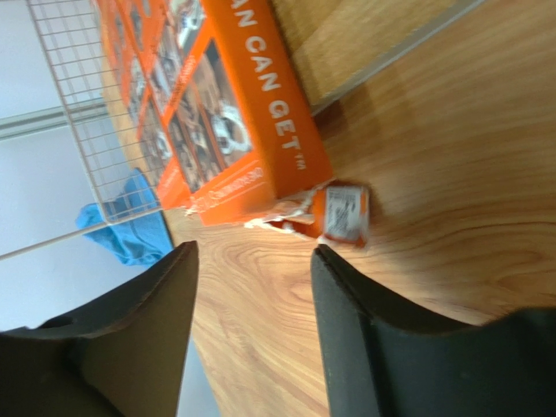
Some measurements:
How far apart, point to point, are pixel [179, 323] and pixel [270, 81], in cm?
Roughly 8.3 cm.
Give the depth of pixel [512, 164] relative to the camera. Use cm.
Roughly 9.3 cm.
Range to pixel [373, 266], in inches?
Roughly 6.0 in.
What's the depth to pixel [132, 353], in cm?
Roughly 7.1 cm.
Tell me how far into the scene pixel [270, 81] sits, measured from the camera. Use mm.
Roughly 124 mm.
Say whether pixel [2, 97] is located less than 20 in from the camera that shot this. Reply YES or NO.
NO.
